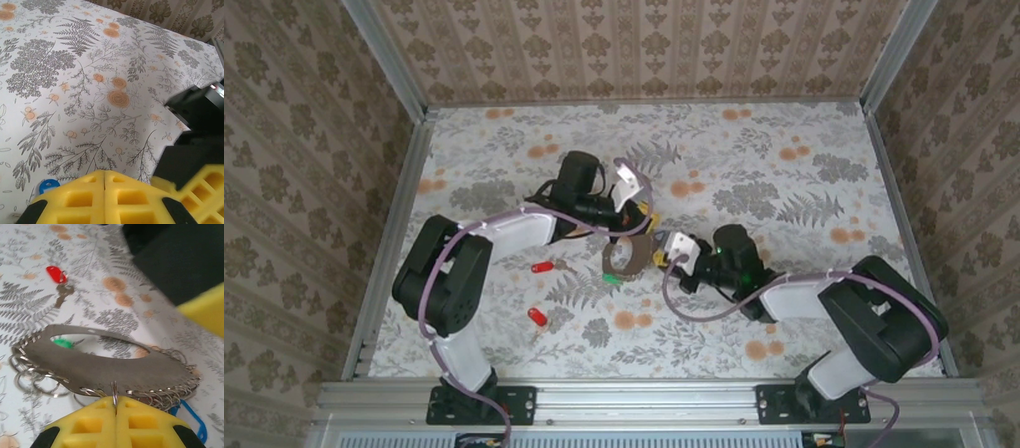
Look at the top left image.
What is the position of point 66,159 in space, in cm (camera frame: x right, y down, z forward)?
(-5.5, 5.9, 21.9)

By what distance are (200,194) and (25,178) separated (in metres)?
0.169

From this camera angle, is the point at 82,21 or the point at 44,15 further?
the point at 82,21

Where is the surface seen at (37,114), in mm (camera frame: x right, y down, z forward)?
(-103, 3, 247)

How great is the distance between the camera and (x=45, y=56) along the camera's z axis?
1.069ft

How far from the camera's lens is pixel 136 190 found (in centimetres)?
7.1

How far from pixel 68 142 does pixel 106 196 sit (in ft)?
0.584

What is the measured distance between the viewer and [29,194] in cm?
18.5

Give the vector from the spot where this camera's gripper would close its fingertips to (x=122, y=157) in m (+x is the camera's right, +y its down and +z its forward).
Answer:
(0.018, 0.026, 0.150)

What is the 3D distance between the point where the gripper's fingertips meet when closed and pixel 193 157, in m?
0.063

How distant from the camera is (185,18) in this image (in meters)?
0.567

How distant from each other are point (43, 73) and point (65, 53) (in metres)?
0.073

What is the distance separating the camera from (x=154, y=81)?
0.369m

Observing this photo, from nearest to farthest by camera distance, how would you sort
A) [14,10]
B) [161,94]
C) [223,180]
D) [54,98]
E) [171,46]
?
1. [223,180]
2. [54,98]
3. [161,94]
4. [14,10]
5. [171,46]

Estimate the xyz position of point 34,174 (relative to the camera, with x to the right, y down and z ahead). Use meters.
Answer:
(-0.087, 0.070, 0.198)

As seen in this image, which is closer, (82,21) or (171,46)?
(82,21)

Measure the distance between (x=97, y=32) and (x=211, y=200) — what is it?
1.331ft

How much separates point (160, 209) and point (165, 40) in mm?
510

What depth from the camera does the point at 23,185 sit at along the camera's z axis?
18.8cm

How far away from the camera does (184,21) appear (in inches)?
22.62

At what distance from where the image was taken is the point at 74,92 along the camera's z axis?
0.954ft

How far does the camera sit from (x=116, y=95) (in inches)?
12.32

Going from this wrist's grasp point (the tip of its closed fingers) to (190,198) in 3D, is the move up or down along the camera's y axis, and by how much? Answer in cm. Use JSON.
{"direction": "down", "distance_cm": 2.0}

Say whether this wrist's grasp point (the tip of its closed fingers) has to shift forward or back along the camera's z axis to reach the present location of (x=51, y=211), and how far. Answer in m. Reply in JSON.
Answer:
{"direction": "back", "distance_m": 0.038}

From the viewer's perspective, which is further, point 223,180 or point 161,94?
point 161,94

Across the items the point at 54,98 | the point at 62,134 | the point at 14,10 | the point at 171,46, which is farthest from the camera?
the point at 171,46

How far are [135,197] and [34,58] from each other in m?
0.311
